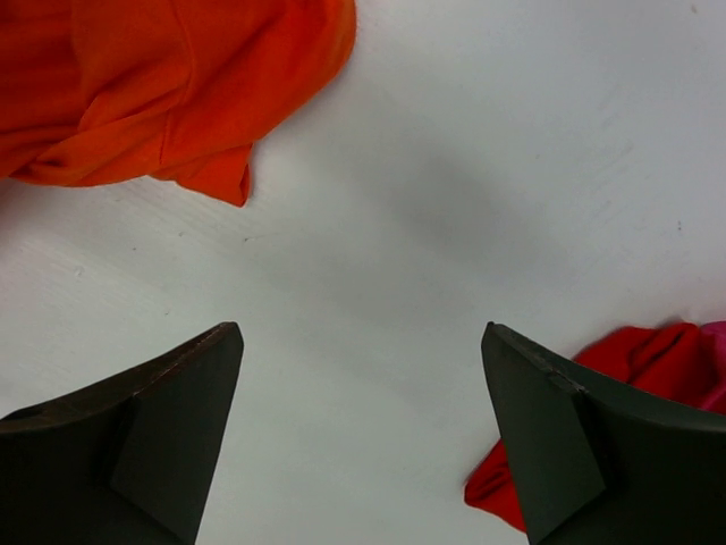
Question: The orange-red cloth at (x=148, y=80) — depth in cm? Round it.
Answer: 18 cm

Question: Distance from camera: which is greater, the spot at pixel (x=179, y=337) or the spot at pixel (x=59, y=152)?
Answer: the spot at pixel (x=179, y=337)

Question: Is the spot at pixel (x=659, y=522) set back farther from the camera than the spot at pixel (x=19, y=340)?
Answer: nope

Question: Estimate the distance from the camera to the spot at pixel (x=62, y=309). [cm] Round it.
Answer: 26 cm

